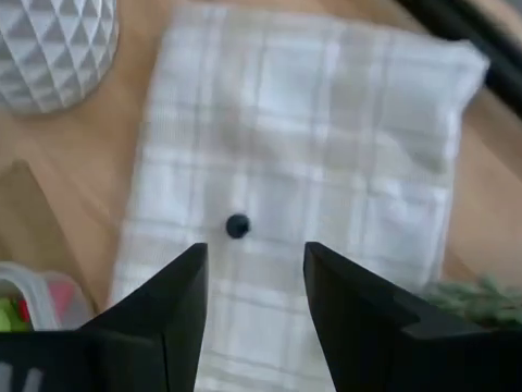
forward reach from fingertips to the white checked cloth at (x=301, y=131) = 12.4 centimetres
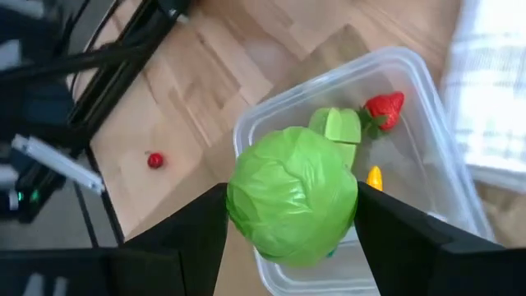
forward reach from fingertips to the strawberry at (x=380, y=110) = 12.6 centimetres
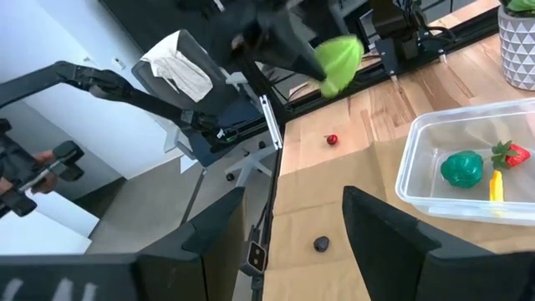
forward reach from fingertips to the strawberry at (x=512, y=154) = 23.8 centimetres
